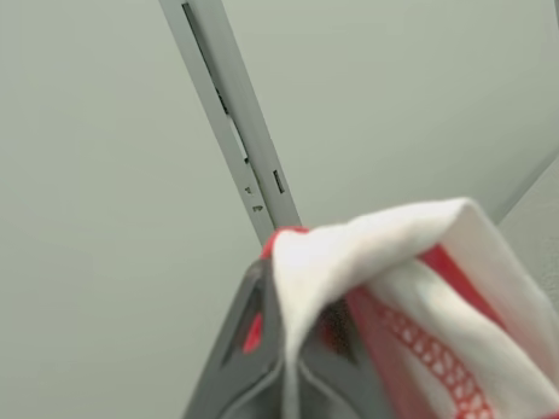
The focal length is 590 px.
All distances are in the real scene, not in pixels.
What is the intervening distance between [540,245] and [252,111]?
1.312ft

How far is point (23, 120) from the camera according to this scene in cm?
60.4

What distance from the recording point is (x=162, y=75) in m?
0.714

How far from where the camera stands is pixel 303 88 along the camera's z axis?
2.835 feet

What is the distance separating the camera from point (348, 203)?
3.045 ft

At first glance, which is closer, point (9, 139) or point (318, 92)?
point (9, 139)

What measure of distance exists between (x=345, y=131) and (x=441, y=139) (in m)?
0.255

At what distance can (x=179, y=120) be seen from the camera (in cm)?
73.1

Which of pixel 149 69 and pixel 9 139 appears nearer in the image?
pixel 9 139

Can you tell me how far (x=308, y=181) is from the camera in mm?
874

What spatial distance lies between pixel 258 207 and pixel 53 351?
0.334m

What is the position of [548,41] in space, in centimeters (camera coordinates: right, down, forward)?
(59.5, -36.9, 134.2)

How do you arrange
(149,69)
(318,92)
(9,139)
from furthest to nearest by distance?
1. (318,92)
2. (149,69)
3. (9,139)

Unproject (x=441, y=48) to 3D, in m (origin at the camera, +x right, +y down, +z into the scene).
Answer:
(0.288, -0.283, 1.082)

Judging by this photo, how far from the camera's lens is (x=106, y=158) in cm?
66.8

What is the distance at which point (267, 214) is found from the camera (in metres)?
0.826

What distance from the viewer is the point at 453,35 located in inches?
43.49

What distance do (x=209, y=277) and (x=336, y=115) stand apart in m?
0.326

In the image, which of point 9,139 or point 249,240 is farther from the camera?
point 249,240

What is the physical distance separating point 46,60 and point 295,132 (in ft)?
1.173

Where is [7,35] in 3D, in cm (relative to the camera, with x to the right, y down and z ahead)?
(-26.5, -17.0, 58.8)

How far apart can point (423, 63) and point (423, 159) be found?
0.163m

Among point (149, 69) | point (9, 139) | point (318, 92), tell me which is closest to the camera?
point (9, 139)
